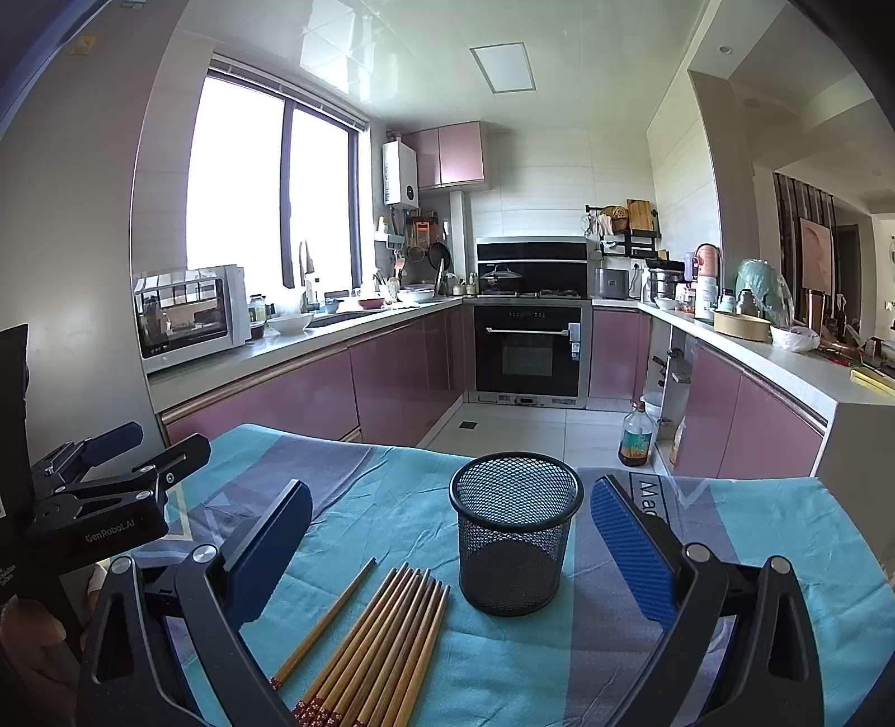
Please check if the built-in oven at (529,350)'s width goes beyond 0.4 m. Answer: yes
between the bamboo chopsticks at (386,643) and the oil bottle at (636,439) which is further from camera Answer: the oil bottle
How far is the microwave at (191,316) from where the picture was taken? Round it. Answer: 0.72 m
